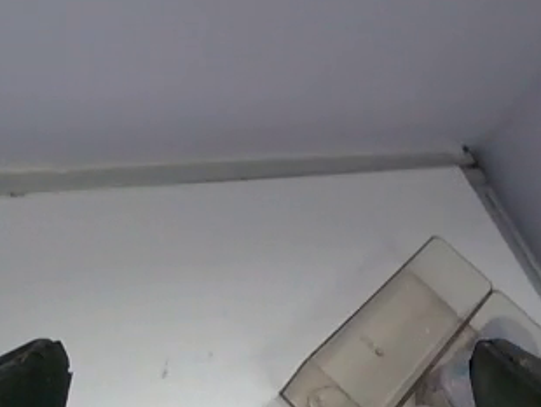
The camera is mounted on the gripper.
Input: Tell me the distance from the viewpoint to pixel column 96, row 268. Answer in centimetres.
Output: 59cm.
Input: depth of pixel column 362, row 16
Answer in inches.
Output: 25in.
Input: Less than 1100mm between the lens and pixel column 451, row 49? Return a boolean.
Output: True
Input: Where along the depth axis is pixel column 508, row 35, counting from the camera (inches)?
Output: 30in.
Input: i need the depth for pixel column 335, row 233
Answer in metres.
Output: 0.72m.
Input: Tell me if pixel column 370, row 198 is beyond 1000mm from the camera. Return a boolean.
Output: False
